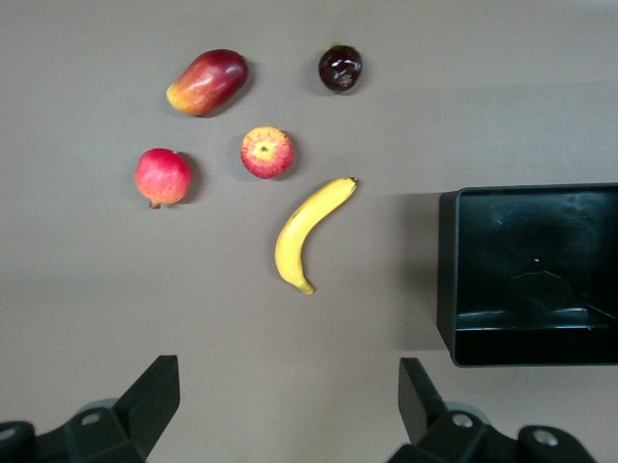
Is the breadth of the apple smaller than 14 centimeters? yes
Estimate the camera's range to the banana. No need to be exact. 55 centimeters
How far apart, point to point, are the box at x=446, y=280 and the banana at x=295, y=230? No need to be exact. 23 centimeters
